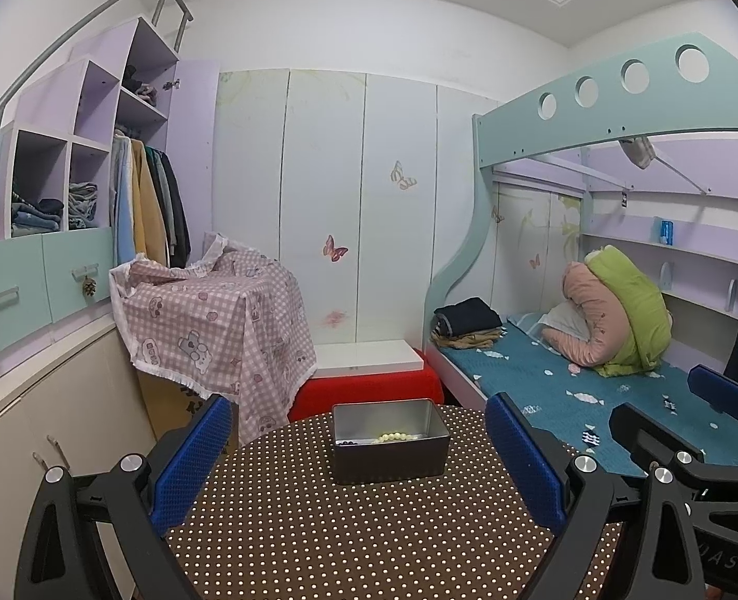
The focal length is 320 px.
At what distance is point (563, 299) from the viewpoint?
1952 mm

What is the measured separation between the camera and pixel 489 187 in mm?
1651

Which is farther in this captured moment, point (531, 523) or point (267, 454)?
point (267, 454)

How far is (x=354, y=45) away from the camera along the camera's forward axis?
136.0 cm

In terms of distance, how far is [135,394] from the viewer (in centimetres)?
81.0

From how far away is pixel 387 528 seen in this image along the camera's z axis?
0.287 m

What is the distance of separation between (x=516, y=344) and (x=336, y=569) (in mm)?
1578

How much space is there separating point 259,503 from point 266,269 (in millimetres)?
1052

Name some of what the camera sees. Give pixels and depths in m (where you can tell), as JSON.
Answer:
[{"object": "round brown polka-dot table", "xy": [360, 557], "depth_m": 0.248}, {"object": "pale bead bracelet", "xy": [394, 436]}, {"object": "pink checked cloth", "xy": [214, 323], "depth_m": 0.805}, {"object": "red stool", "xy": [365, 391], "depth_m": 1.398}, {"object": "bunk bed", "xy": [593, 375], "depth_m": 1.191}]

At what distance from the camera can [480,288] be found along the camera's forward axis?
71.27 inches

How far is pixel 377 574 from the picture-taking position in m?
0.226

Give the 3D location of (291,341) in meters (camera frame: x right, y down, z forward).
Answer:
(-0.333, 0.177, 1.351)

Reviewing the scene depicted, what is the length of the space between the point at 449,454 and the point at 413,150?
1.532 meters

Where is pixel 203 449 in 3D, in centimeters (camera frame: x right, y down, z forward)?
(-5.1, 4.6, 8.2)

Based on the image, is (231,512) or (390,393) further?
(390,393)

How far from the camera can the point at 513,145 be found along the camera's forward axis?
126.5 centimetres

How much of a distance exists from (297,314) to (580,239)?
193.3 centimetres

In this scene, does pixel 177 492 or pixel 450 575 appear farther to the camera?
pixel 450 575
